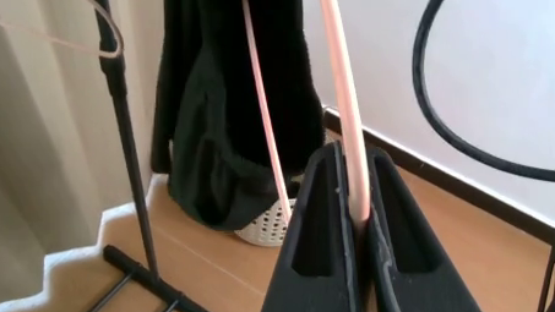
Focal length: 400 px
depth reading for point (98, 111) - 4 ft
depth to point (437, 74) - 4 ft
point (33, 294)-point (16, 138) closer to camera - point (16, 138)
point (468, 260) range from camera - 4 ft
depth at point (94, 212) - 4 ft
